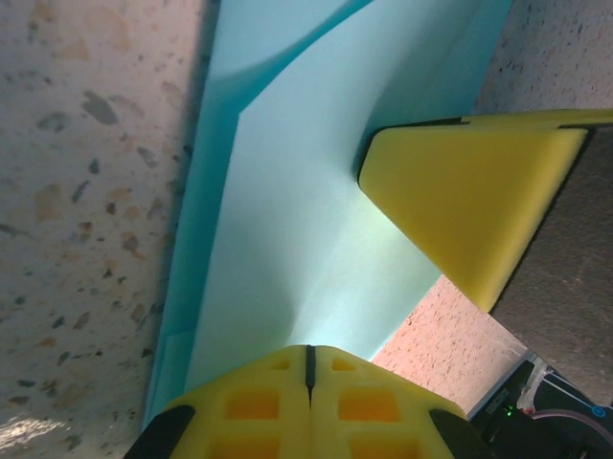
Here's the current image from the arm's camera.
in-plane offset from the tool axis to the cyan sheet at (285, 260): Left 0.6cm; up 2.8cm.
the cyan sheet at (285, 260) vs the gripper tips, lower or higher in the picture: Higher.
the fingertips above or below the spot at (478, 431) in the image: Above.
